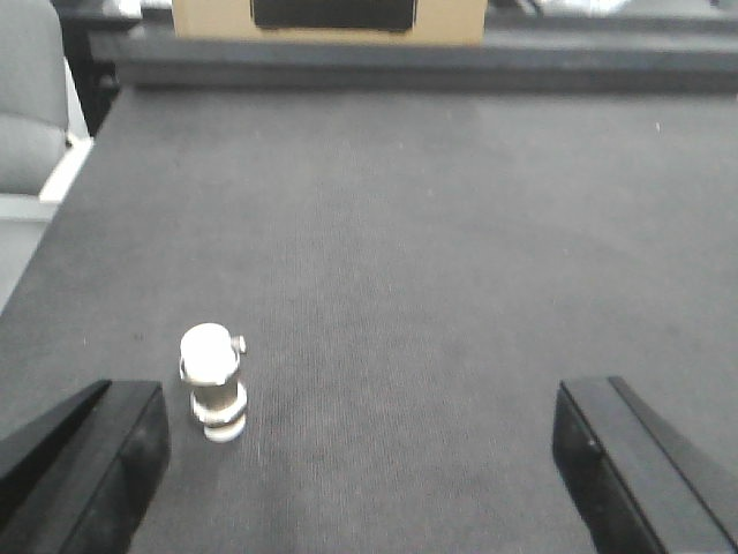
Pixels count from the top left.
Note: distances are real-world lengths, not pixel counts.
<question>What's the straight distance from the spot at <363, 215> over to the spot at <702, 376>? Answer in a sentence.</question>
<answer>In the real scene, the spot at <363, 215> and the spot at <702, 376> are separated by 36.7 cm, point to point.</answer>
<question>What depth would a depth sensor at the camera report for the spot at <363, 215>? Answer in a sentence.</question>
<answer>The distance between the camera and the spot at <363, 215> comes out to 66.3 cm.</answer>
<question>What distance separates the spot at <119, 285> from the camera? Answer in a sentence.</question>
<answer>Relative to the camera, the spot at <119, 285> sits at a depth of 55.5 cm.</answer>
